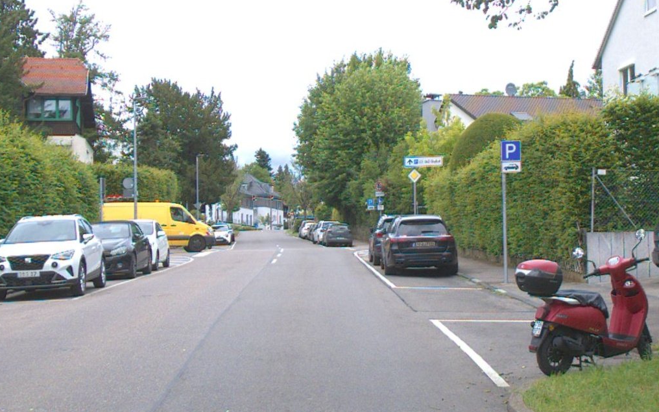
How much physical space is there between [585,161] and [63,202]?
62.9ft

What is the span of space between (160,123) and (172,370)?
67.0 metres

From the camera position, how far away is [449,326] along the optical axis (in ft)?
47.6

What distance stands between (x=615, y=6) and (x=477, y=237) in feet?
52.0

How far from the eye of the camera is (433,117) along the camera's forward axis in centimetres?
7977

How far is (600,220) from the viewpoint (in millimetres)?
21876

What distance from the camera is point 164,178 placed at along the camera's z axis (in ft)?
220

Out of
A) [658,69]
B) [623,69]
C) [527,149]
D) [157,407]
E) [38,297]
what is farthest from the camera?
[623,69]

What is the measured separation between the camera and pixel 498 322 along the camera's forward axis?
15.0 m

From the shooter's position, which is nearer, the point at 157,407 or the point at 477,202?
the point at 157,407

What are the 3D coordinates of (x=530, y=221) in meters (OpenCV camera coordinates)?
(4.97, 0.37, 25.94)

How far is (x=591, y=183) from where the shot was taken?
71.6 feet

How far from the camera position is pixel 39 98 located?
220ft

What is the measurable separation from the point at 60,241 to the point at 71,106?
49484 millimetres

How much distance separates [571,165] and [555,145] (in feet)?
4.58

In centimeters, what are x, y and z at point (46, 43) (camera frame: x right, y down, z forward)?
(-2149, -1178, 7968)

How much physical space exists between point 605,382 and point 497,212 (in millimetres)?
22037

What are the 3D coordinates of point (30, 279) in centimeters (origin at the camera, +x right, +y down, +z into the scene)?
(-555, 129, 1945)

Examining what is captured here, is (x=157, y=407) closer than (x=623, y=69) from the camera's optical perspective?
Yes

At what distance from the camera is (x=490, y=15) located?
932cm

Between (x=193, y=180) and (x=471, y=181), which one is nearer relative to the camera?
(x=471, y=181)

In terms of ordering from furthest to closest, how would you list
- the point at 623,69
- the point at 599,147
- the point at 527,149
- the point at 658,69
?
the point at 623,69, the point at 658,69, the point at 527,149, the point at 599,147

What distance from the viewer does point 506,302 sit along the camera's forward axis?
18.3 meters
